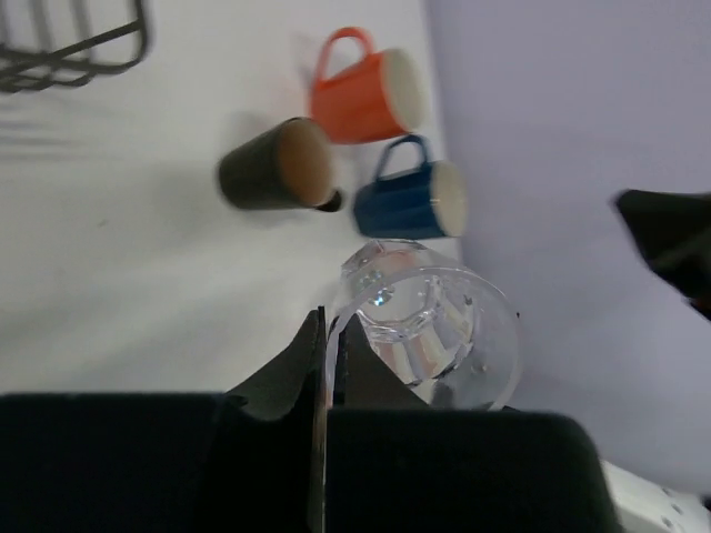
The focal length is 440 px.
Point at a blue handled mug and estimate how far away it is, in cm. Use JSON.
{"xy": [420, 202], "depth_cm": 44.6}
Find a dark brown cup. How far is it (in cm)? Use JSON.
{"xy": [282, 169], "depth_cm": 30.4}
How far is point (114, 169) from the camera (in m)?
0.287
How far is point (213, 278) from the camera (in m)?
0.346
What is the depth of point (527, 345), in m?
0.789
